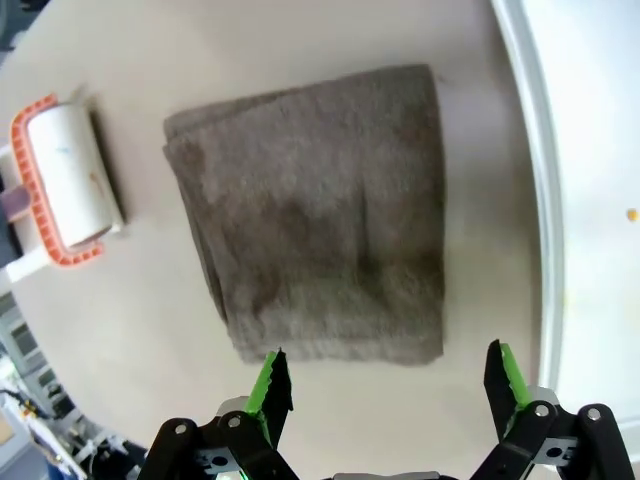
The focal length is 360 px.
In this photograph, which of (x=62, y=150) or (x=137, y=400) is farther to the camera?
(x=137, y=400)

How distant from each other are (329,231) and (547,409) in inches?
5.53

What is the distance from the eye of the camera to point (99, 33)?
0.21m

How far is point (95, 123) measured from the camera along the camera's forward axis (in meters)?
0.24

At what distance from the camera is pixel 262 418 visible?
0.309 ft

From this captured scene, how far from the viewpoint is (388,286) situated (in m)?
0.19

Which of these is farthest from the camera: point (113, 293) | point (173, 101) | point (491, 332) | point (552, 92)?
point (113, 293)

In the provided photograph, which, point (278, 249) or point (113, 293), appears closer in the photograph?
point (278, 249)

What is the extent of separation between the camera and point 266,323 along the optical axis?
0.768ft

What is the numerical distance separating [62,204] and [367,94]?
226 millimetres

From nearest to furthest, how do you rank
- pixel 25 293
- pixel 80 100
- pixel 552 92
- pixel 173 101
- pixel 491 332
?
pixel 552 92 → pixel 491 332 → pixel 173 101 → pixel 80 100 → pixel 25 293

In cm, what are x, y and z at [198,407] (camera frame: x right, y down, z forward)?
(-12.0, 16.2, 34.1)

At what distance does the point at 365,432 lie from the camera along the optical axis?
0.26 metres

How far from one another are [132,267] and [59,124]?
136 millimetres

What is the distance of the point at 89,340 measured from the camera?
39.4 centimetres

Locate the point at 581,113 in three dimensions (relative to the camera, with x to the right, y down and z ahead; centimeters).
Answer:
(12.3, -6.3, 12.8)

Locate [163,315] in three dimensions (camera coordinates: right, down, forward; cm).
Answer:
(-13.2, 5.7, 29.8)

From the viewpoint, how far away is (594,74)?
117 millimetres

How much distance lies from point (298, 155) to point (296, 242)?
49 mm

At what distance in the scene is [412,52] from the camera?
0.15 m

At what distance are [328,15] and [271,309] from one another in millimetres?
174

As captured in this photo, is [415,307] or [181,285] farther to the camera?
[181,285]

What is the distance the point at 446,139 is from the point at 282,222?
0.10 metres
